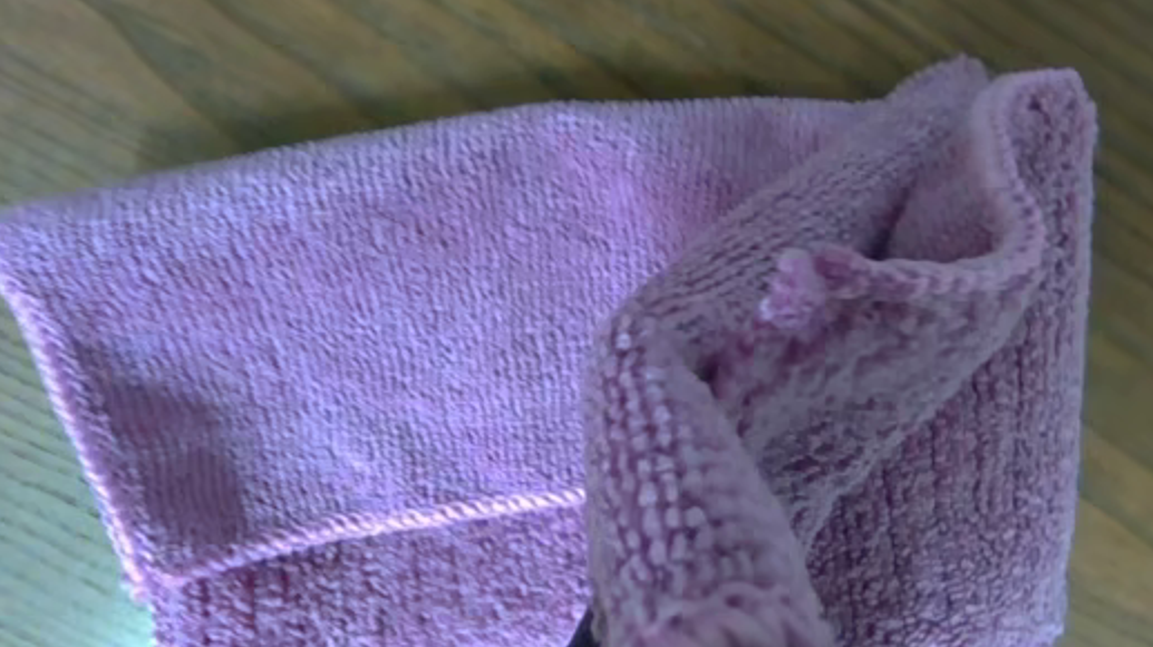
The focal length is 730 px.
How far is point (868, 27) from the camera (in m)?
0.151
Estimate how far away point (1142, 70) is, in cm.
15.6
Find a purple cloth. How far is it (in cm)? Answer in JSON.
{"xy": [313, 311], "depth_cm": 13.4}
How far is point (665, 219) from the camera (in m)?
0.135
